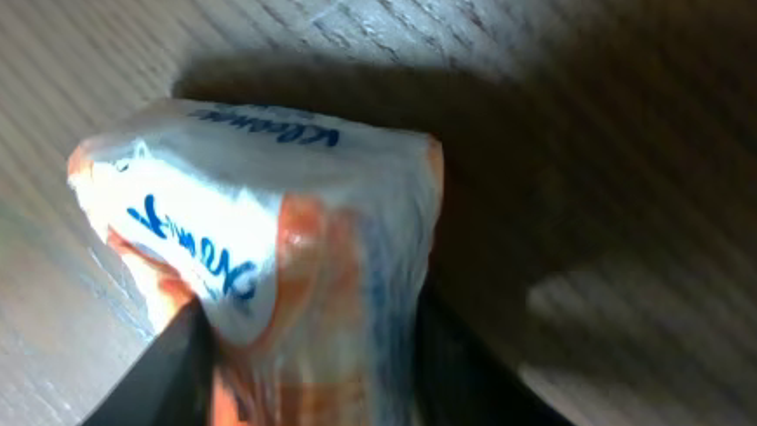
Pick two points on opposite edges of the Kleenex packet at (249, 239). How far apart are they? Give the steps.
Real span ≈ 4.4 cm
Edges: (233, 407), (262, 106)
Apparent span = sqrt((262 - 233)^2 + (407 - 106)^2) = 302 px
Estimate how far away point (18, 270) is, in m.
0.16
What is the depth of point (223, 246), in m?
0.07
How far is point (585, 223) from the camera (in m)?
0.08
